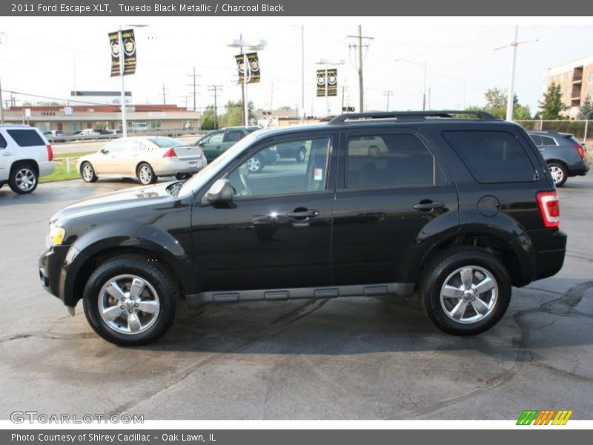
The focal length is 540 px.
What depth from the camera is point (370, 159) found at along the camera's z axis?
16.1ft

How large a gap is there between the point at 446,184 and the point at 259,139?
5.70ft

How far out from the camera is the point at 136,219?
15.3 ft

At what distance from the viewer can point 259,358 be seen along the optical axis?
456 cm

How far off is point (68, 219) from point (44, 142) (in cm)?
1225

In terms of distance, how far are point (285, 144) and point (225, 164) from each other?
0.58 meters

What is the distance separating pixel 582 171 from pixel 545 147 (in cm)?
127

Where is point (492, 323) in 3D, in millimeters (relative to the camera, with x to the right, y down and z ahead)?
(1801, 929, 4961)

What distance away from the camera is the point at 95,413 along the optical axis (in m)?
3.73

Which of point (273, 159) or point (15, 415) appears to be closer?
point (15, 415)

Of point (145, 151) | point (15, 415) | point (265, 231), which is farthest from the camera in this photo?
point (145, 151)

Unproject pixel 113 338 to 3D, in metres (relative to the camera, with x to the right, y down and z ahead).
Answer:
(-1.61, 1.02, 4.77)

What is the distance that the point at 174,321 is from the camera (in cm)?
543

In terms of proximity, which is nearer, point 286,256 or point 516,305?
point 286,256

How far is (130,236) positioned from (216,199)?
31.8 inches

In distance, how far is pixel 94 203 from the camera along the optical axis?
202 inches

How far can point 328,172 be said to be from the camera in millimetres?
4859

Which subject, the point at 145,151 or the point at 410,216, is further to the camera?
the point at 145,151

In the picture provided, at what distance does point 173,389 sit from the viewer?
4043 mm

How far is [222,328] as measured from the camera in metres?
5.27

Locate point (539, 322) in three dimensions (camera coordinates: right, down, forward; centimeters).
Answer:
(239, 98, 532)

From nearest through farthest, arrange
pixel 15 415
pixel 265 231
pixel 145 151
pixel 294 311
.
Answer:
pixel 15 415 < pixel 265 231 < pixel 294 311 < pixel 145 151

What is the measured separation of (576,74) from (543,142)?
7385 cm
